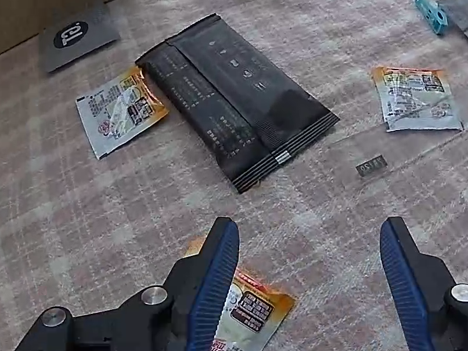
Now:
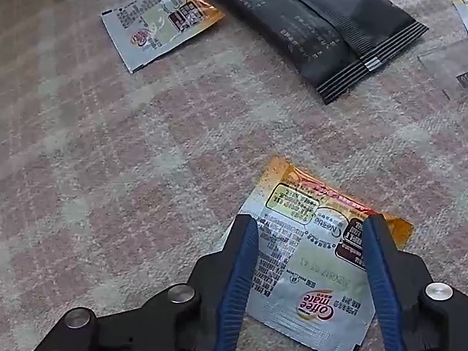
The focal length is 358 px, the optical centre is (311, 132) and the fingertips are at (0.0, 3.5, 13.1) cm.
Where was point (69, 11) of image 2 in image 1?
[52, 92]
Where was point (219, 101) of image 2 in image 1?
[160, 188]
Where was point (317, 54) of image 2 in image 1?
[235, 151]
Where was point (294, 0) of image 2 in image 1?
[222, 100]
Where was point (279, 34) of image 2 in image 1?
[206, 134]
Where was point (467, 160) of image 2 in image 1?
[353, 242]
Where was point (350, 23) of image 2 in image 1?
[267, 120]
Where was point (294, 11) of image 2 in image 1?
[221, 111]
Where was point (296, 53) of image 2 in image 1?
[218, 151]
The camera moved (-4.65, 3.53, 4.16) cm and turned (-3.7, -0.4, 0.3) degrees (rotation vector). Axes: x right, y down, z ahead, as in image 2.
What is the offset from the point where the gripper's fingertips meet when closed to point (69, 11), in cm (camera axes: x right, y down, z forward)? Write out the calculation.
In image 1: (52, 92)
Lens distortion: too large to triangulate
Estimated depth ≈ 18.9 cm
Right of the camera ≈ -16.1 cm
Down from the camera ≈ -8.1 cm
Offset = (right, down, depth) - fingertips = (-16.1, -8.1, 18.9) - (0.0, 3.5, 13.1) = (-16.1, -11.6, 5.8) cm
Would the fingertips close on that exact spot? no
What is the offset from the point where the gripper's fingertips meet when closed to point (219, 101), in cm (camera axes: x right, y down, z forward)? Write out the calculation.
In image 1: (160, 188)
Lens distortion: too large to triangulate
Estimated depth ≈ 15.8 cm
Right of the camera = (x - centre x) · depth / focal length = (219 - 311) · 15.8 / 358 = -4.1 cm
Down from the camera = (y - centre y) · depth / focal length = (101 - 132) · 15.8 / 358 = -1.4 cm
Offset = (right, down, depth) - fingertips = (-4.1, -1.4, 15.8) - (0.0, 3.5, 13.1) = (-4.1, -4.9, 2.7) cm
Would the fingertips close on that exact spot? no
